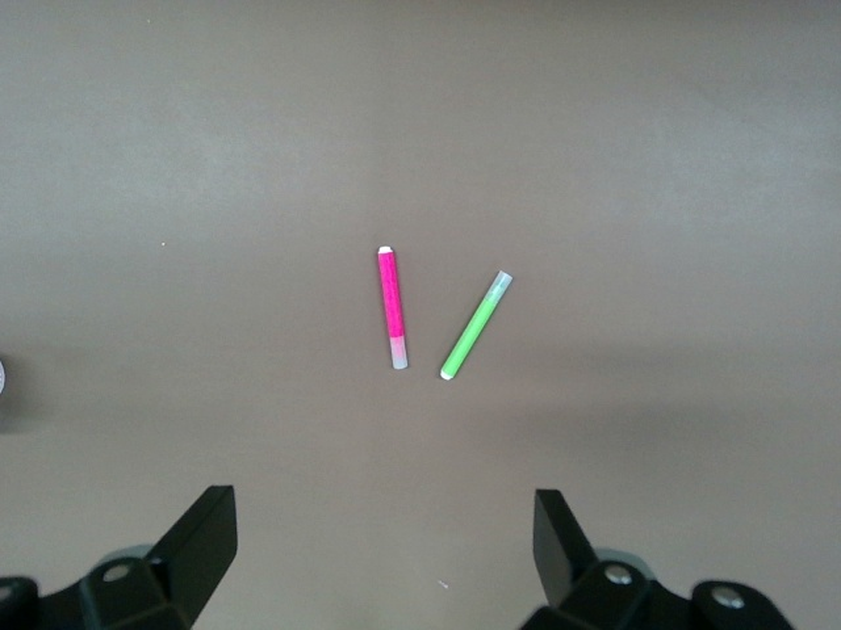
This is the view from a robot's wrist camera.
(1) Operator question: is the green pen to the gripper's left in this view?
Solution: No
(2) Am I supposed to move up or down in my camera frame to point at the green pen?
Solution: up
(3) Along the approach axis, how far is the green pen ahead of the jaws? Answer in cm.
Solution: 38.5
